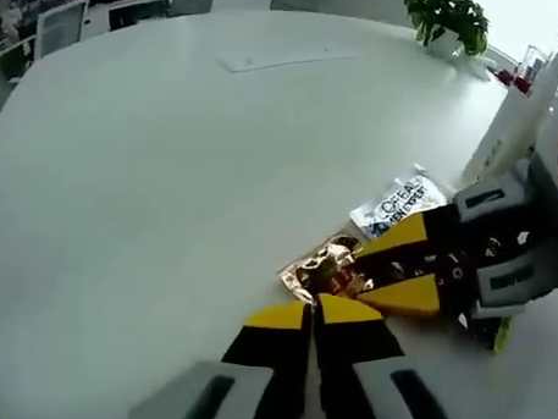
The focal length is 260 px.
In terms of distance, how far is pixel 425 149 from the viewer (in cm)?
25.3

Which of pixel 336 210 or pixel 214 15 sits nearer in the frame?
pixel 336 210

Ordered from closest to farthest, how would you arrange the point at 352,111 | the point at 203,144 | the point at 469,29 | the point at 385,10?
1. the point at 203,144
2. the point at 352,111
3. the point at 469,29
4. the point at 385,10

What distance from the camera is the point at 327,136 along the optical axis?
0.807 feet

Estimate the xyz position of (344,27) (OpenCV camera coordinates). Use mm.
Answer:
(214, -624, 706)

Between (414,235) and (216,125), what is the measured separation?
0.201 m

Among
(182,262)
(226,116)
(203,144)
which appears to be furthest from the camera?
(226,116)

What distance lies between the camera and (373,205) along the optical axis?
0.613 ft

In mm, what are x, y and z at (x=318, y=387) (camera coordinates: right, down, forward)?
(17, 93, 109)

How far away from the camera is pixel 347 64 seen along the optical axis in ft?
1.342

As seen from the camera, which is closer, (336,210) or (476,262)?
(476,262)

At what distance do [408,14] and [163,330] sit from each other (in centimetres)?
115.8

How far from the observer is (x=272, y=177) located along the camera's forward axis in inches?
7.92

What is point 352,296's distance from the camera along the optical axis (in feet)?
0.463

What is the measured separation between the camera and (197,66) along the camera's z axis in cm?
33.6

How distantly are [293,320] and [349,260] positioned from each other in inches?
3.06

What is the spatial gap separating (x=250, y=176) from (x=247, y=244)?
0.061 metres

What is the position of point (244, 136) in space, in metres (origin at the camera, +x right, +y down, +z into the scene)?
(-0.033, -0.067, 0.232)

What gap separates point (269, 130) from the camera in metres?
0.243

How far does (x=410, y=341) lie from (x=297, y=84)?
319mm

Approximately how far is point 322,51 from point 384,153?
334 mm

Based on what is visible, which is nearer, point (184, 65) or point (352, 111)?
point (352, 111)

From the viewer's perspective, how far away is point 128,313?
12.3 centimetres
